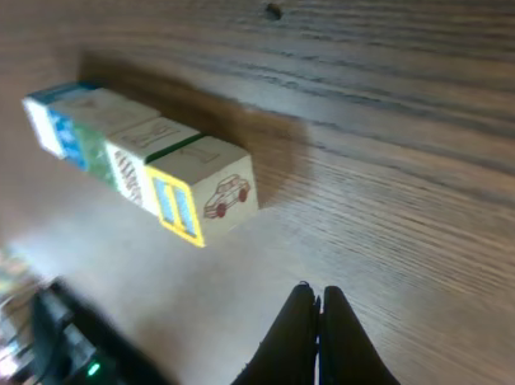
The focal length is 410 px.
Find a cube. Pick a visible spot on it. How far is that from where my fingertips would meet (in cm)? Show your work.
Where the fingertips would meet: at (314, 306), depth ≈ 9.5 cm
Cube: at (201, 177), depth ≈ 15.0 cm
Ahead = object depth − fingertip depth = 15.0 − 9.5 = 5.5 cm
Right of the fingertips ≈ -4.1 cm
Down from the fingertips ≈ -2.7 cm
Straight-line distance = √(ahead² + right² + down²) = √(5.5² + (-4.1)² + (-2.7)²) = 7.4 cm
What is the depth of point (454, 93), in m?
0.103
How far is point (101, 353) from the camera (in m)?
0.458
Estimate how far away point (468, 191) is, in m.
0.112
